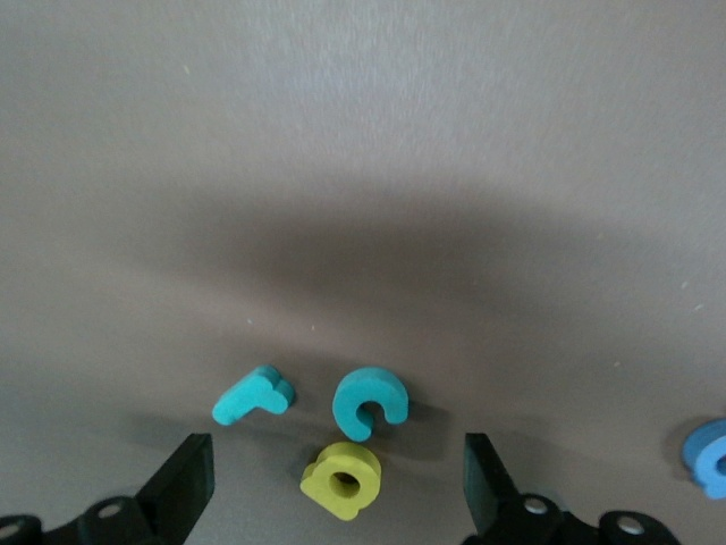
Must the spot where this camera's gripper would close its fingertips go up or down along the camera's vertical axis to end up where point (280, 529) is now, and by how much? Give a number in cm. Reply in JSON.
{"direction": "down", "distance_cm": 3.6}

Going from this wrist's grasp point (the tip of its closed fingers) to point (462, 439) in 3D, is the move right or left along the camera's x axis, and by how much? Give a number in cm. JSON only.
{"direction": "right", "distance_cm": 4.4}

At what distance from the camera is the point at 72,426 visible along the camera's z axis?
0.530 ft

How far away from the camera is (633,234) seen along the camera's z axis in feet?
0.431

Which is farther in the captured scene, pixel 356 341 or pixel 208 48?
pixel 356 341

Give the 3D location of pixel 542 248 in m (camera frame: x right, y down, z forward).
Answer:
(0.054, -0.009, 0.134)

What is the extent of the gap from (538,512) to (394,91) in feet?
0.375

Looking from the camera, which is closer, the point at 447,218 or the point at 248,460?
the point at 447,218

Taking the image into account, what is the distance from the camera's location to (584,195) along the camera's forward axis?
129mm

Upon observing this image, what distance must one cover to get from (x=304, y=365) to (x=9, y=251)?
10.4 centimetres

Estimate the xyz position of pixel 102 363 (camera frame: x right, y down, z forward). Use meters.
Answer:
(-0.093, 0.030, 0.154)

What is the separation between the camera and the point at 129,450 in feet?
0.536

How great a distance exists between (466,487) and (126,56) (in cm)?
16.8

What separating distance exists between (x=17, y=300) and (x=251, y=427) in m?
0.091

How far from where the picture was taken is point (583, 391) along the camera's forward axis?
5.77 inches

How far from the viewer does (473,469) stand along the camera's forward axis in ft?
0.440

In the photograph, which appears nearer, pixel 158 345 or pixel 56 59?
pixel 56 59

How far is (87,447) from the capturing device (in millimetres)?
164

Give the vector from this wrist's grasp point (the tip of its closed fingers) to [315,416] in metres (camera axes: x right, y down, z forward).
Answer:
(-0.008, -0.013, -0.009)

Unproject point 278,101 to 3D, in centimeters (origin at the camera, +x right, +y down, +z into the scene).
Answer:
(-2.5, -5.1, 12.6)

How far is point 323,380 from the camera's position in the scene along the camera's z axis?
0.151 m

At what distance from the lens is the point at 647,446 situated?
15.1 cm

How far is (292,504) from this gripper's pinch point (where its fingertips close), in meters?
0.030

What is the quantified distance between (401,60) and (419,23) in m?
0.010

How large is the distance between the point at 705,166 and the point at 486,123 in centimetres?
6.4
